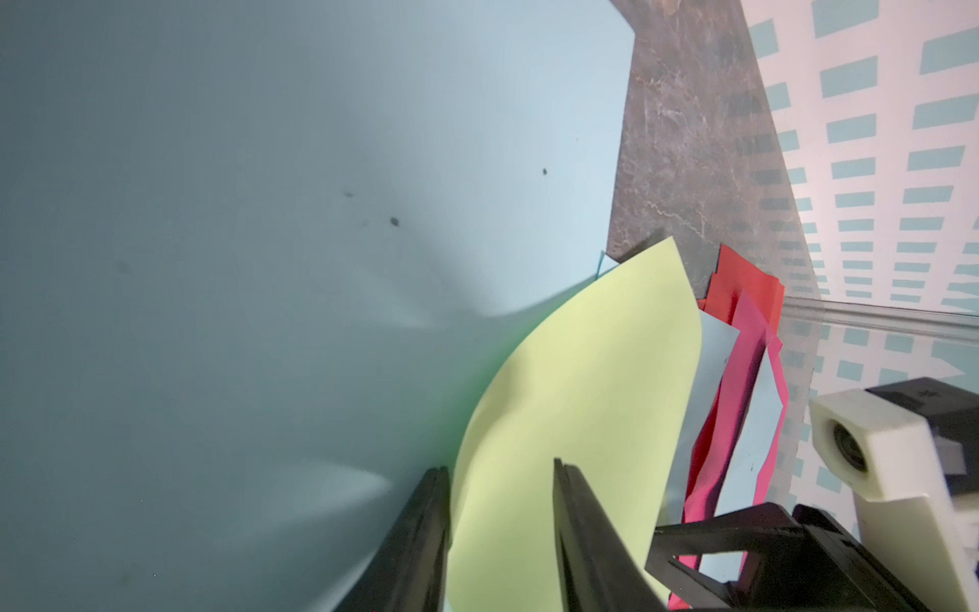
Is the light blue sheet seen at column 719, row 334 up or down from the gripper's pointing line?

It's down in the gripper's frame.

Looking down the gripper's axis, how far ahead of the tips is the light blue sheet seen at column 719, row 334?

5.1 inches forward.

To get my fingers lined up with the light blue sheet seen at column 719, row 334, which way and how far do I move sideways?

That's 5.9 inches to the right.

